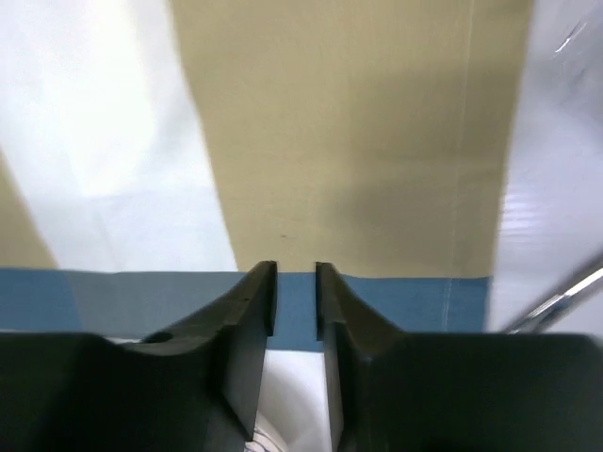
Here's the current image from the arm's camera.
the tan cloth @ <356, 117> z-depth ... 17.4 cm
the tan cloth @ <356, 117> lateral side ... right
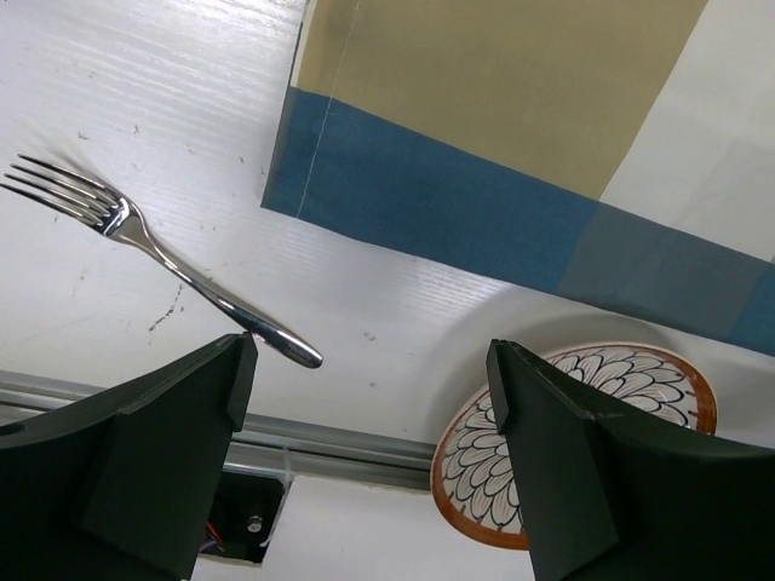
the fork @ <74, 194> z-depth ... 24.3 cm
the plate @ <472, 478> lateral side ... right
